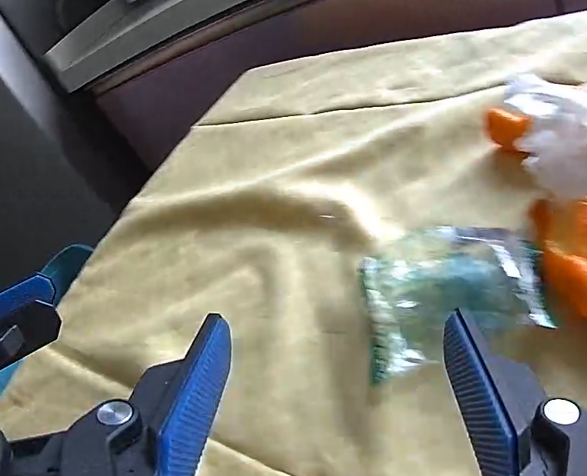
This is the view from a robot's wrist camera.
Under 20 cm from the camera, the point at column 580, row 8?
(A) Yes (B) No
(B)
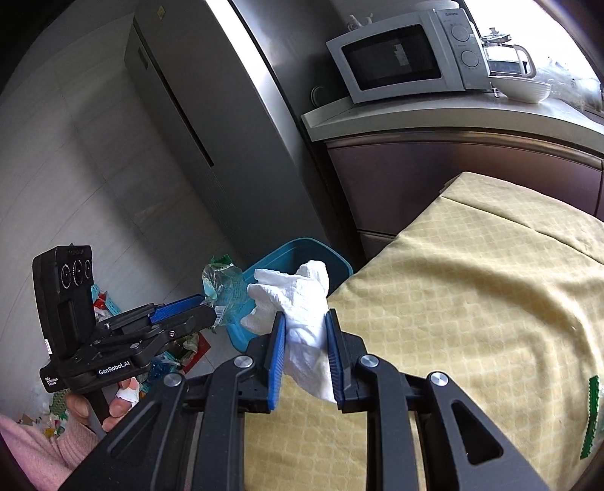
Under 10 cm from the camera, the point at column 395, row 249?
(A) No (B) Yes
(A)
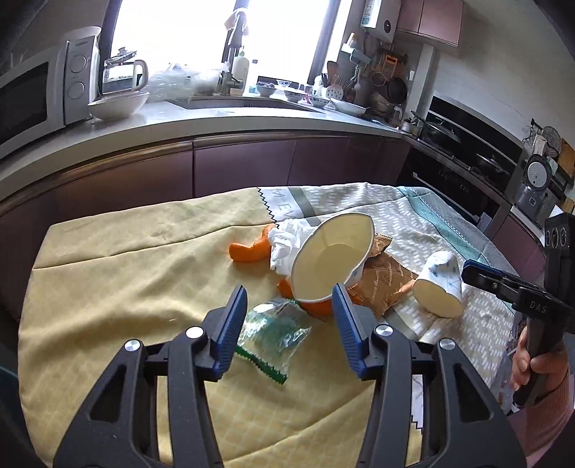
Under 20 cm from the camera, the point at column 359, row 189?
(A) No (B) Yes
(A)
